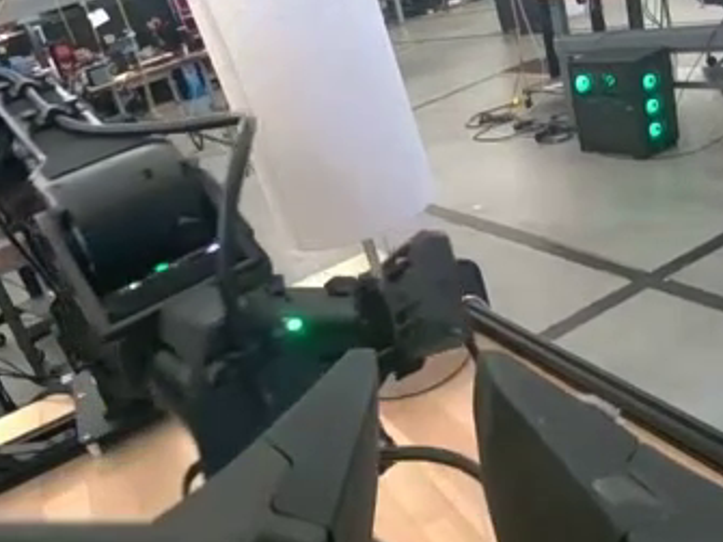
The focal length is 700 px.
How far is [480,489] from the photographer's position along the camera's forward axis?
1.778 ft

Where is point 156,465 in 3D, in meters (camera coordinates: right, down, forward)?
(-0.201, 0.190, 0.686)

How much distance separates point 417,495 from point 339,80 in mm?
334

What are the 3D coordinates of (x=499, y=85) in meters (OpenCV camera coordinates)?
(0.911, -1.226, 4.695)

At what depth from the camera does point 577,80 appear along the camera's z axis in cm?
338.3

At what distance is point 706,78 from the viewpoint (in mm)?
3345

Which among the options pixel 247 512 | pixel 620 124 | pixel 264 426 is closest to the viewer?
pixel 247 512

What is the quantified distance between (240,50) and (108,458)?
17.15 inches

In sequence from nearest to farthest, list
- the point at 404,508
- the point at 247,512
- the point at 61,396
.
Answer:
the point at 247,512 → the point at 404,508 → the point at 61,396

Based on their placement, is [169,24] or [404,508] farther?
[169,24]

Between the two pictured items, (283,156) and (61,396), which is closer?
(283,156)

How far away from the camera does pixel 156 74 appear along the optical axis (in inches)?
173.86

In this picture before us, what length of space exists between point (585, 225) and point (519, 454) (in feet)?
9.548

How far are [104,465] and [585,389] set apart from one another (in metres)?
0.476

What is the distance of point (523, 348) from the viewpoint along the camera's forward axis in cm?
68.3

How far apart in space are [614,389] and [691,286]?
6.177 feet

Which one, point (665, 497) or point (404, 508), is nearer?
point (665, 497)

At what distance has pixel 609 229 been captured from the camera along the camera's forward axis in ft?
9.048

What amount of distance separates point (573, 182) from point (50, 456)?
9.625 feet

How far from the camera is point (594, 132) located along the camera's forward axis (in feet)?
11.281

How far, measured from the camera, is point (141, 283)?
0.290 meters

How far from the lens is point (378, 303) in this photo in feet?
1.140

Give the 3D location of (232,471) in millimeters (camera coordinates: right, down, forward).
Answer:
(-13, 19, 68)
